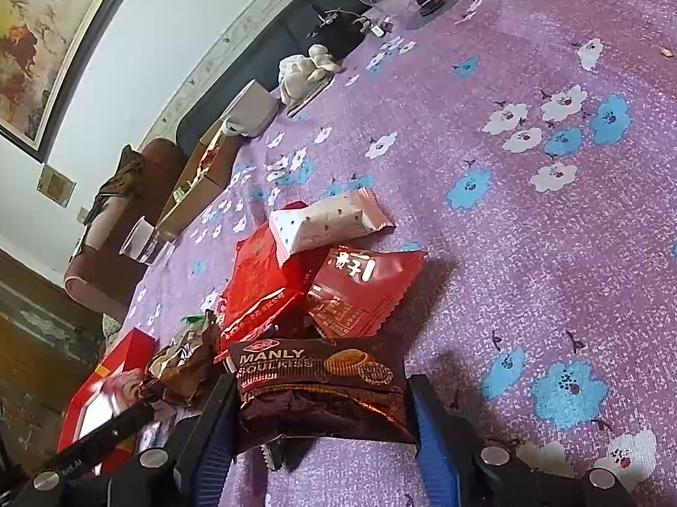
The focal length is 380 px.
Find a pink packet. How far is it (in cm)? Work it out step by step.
Location: (354, 214)
Endpoints: (274, 238), (377, 203)
Apparent size = √((377 − 274)² + (238 − 203)²) = 109 px
Physical size ≈ 6.2 cm
Depth = focal length × physical size / apparent size = 380 × 6.2 / 109 = 21.6 cm
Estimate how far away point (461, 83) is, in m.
0.223
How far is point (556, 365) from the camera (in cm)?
10.0
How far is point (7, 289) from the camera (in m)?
2.538
